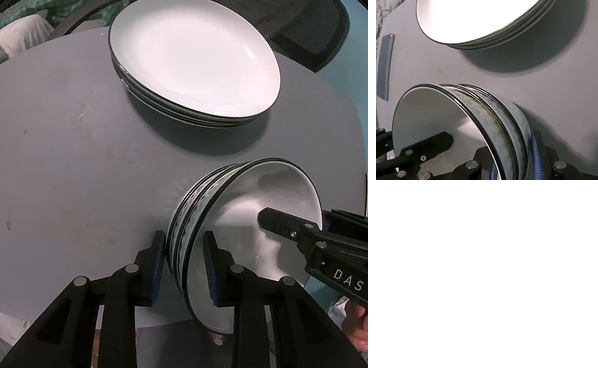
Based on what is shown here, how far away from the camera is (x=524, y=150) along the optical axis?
102mm

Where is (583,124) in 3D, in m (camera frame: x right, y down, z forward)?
(0.089, 0.032, 0.125)

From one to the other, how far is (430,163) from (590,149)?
6.38 inches

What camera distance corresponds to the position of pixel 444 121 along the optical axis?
0.507ft

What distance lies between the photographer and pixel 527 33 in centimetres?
15.2

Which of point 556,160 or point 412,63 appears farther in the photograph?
point 412,63

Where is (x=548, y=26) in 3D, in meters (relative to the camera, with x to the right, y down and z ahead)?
(0.059, -0.065, 0.140)

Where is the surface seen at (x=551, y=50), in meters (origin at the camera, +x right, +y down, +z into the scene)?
(0.061, -0.040, 0.140)

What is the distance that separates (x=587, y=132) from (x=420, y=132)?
0.533 ft

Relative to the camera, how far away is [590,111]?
12.1 centimetres

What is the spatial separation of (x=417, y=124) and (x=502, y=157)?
9.5 cm

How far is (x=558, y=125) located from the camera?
0.452 feet

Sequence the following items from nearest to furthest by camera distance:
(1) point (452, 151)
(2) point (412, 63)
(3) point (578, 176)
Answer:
(3) point (578, 176), (1) point (452, 151), (2) point (412, 63)

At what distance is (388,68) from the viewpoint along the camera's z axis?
31.1 centimetres

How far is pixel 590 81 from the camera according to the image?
4.76 inches

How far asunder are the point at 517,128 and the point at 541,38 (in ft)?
0.310

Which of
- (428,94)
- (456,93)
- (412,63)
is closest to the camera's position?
(456,93)

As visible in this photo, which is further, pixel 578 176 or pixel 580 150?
pixel 580 150

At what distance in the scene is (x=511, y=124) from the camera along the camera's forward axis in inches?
4.03

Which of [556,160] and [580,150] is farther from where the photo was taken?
[580,150]

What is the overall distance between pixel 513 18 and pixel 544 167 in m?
0.102

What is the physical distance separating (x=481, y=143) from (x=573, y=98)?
10.8 centimetres

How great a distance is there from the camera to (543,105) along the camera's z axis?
145 mm
